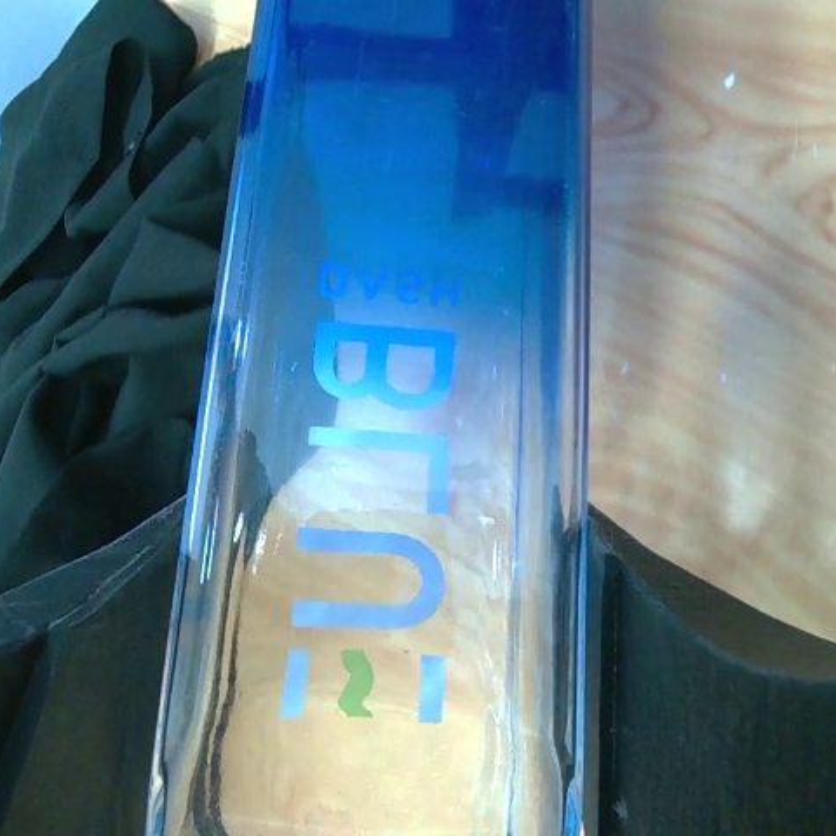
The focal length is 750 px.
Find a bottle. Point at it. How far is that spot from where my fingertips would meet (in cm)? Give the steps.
Where the fingertips would meet: at (384, 512), depth ≈ 14.9 cm
Bottle: at (377, 713), depth ≈ 9.6 cm
Ahead = object depth - fingertip depth = 9.6 - 14.9 = -5.3 cm
Right of the fingertips ≈ 0.1 cm
Down from the fingertips ≈ 1.9 cm
Straight-line distance = √(ahead² + right² + down²) = √((-5.3)² + 0.1² + 1.9²) = 5.6 cm
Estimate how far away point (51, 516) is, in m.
0.24
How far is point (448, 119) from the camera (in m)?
0.12
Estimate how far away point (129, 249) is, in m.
0.29
